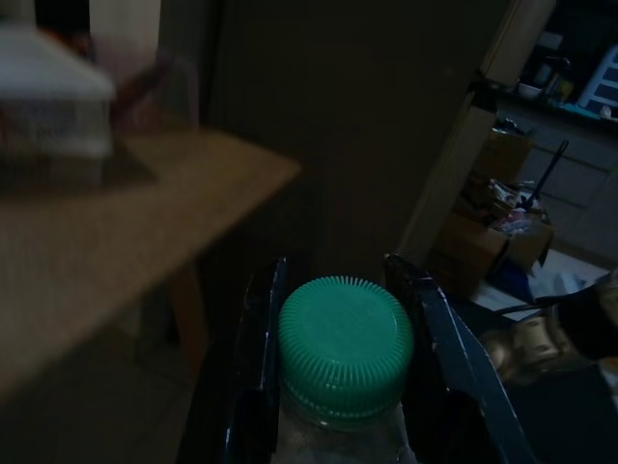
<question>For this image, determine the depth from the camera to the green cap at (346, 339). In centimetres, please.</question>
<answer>Estimated at 7.6 cm.</answer>
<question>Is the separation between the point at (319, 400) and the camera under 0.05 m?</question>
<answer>No</answer>
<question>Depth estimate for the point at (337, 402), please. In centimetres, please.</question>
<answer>7.3 cm or so.</answer>
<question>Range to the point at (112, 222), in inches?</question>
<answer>12.8 in from the camera.</answer>
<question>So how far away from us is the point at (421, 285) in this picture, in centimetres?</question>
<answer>Somewhere near 8.6 cm.</answer>
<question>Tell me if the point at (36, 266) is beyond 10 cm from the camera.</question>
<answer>Yes</answer>
